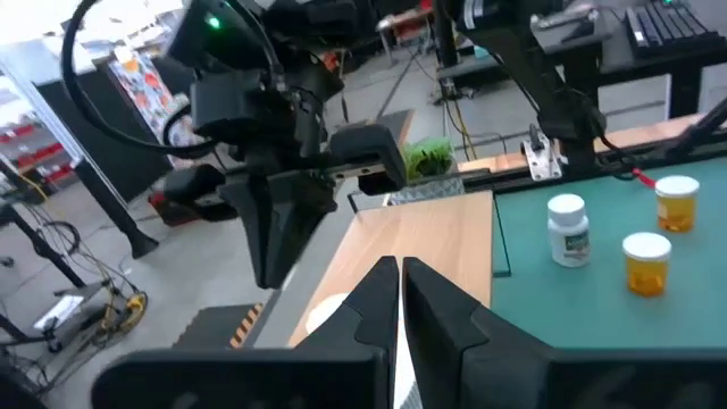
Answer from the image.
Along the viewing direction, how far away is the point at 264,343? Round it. 187 cm
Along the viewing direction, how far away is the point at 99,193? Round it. 313 cm
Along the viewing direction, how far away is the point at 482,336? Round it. 6 cm
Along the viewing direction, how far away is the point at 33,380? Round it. 225 cm
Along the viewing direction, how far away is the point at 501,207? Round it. 68 cm
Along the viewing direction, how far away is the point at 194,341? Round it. 208 cm
